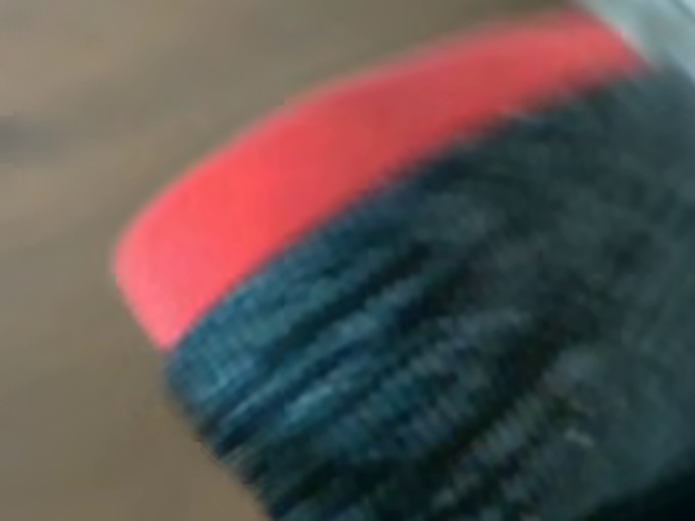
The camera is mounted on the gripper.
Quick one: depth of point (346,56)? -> It's roughly 254 millimetres from the lens.
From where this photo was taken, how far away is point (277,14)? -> It's roughly 266 millimetres from the lens.
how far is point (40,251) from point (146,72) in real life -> Roughly 66 millimetres in a straight line.
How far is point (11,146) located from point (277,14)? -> Looks like 100 millimetres.
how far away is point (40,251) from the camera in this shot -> 281 millimetres, roughly.
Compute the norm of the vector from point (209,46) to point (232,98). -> It's about 21 millimetres.
